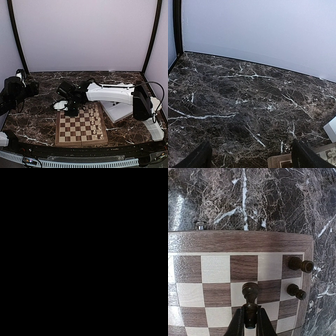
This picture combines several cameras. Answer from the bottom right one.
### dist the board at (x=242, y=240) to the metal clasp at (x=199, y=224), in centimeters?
They're about 5.0 centimeters apart.

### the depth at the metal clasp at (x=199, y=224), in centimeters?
Estimated at 12.0 centimeters.

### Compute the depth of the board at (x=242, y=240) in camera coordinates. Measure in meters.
Roughly 0.126 meters.

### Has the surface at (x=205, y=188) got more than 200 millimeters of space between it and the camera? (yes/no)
No

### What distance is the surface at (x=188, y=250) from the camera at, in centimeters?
The camera is 11.2 centimeters from the surface at (x=188, y=250).

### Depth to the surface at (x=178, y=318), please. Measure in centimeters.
Depth: 11.1 centimeters.

